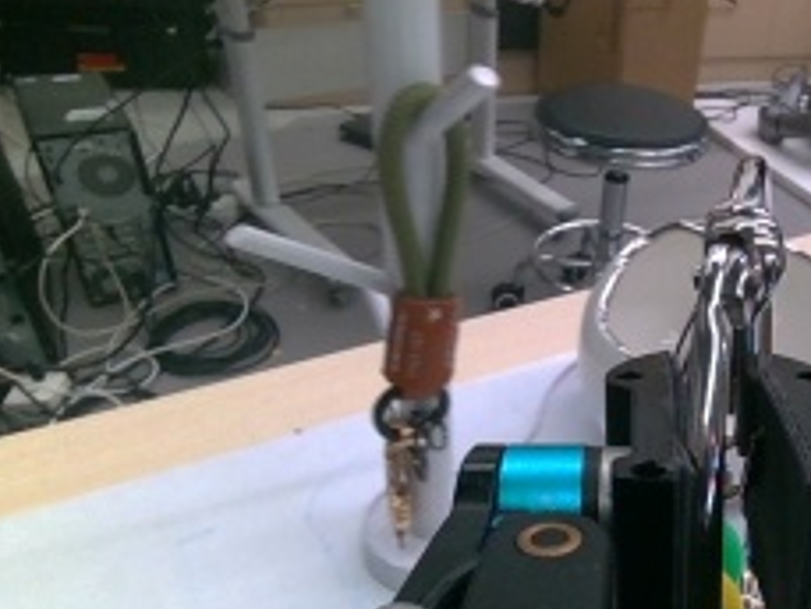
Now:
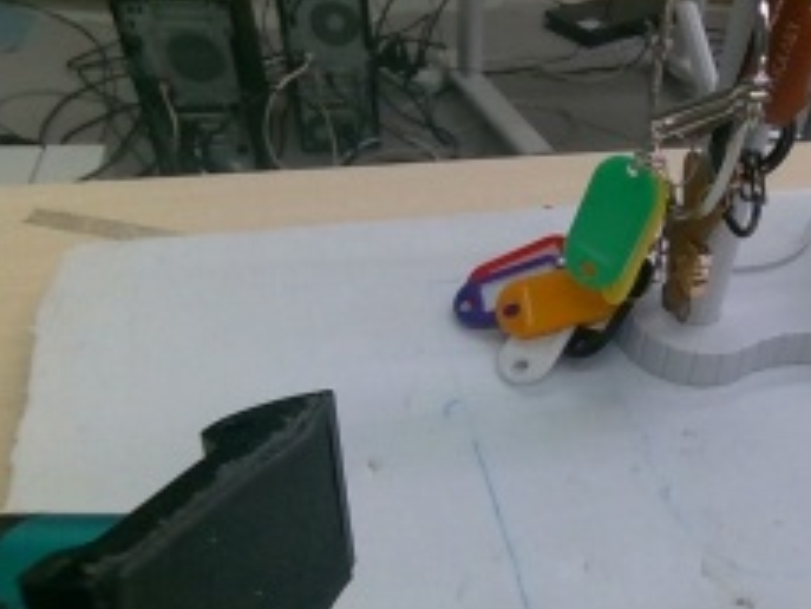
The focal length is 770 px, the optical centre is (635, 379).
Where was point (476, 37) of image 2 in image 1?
[266, 166]
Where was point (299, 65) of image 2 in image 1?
[72, 223]
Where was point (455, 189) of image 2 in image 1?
[210, 418]
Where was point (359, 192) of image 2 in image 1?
[110, 442]
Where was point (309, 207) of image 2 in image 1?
[57, 469]
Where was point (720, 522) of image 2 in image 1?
out of view
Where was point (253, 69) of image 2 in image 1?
[17, 234]
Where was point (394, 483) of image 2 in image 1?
out of view
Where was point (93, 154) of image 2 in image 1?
out of view
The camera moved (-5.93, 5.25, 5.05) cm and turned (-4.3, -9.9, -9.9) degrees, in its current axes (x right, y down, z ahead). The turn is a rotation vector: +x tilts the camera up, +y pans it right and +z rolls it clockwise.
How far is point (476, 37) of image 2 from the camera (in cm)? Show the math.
In image 1: (266, 166)
Lens distortion: small
Without the rotation = (266, 166) rotated by (4.3, 9.9, 9.9) degrees = (455, 70)
Parallax in y = 70 - 37 = 33 px
Pixels from centre = 70 - 379 = -309 px
Depth = (focal length * move down - pixels from centre * move ahead) / parallax = (770 * 5.25 - (-309) * 5.05) / 33 = (4042.5 - (-1560.45)) / 33 = 5602.95 / 33 = 169.8 cm
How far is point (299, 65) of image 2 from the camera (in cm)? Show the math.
In image 1: (72, 223)
Lens distortion: small
Without the rotation = (72, 223) rotated by (4.3, 9.9, 9.9) degrees = (281, 103)
Parallax in y = 103 - 65 = 38 px
Pixels from centre = 103 - 379 = -276 px
Depth = (focal length * move down - pixels from centre * move ahead) / parallax = (770 * 5.25 - (-276) * 5.05) / 38 = (4042.5 - (-1393.8)) / 38 = 5436.3 / 38 = 143.1 cm
